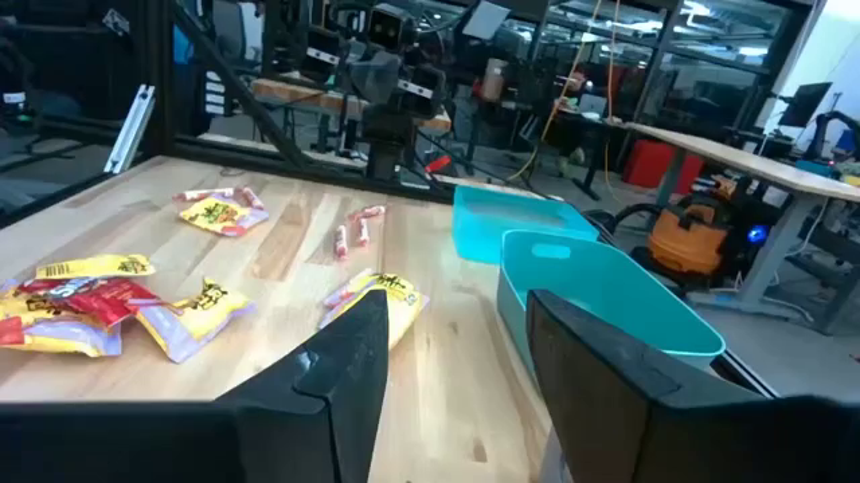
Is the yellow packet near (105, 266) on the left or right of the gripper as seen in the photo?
left
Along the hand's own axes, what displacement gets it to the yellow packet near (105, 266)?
28.9 cm to the left / 9.7 cm down / 24.5 cm forward
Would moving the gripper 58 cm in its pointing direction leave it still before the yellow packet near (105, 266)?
No
